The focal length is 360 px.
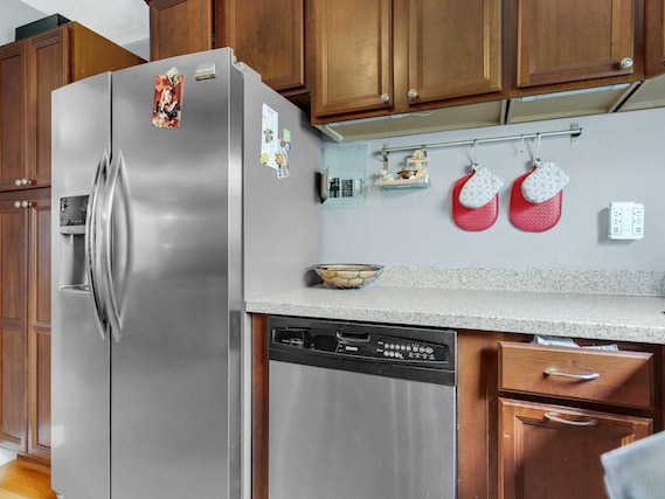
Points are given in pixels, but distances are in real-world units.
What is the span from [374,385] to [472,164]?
3.45 feet

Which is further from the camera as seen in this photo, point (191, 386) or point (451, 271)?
point (451, 271)

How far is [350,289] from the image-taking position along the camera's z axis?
1491mm

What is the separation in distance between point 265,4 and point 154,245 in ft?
3.66

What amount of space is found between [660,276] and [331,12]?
1.62 meters

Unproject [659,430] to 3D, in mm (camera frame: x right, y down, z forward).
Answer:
(773, 428, 818)

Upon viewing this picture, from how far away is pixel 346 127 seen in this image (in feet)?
5.28

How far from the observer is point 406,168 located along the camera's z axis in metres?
1.66

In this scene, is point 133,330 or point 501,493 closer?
point 501,493

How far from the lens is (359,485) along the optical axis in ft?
3.55

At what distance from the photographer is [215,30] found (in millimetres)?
1636

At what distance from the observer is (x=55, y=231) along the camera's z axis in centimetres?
154

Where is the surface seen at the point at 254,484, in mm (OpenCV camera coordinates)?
(-270, 814, 1256)

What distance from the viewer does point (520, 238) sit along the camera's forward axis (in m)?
1.49

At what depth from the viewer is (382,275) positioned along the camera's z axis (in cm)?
172

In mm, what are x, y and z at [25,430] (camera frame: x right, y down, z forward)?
(-1565, 924, 1894)

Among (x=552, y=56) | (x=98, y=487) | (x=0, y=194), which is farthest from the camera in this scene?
(x=0, y=194)

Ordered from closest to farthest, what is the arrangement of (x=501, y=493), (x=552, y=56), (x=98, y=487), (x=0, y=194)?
(x=501, y=493)
(x=552, y=56)
(x=98, y=487)
(x=0, y=194)

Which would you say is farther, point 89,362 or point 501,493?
point 89,362

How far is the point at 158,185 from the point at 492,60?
1.22 metres

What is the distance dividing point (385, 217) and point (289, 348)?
824mm

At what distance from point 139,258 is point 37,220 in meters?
1.03

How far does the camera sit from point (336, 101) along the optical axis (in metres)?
1.44
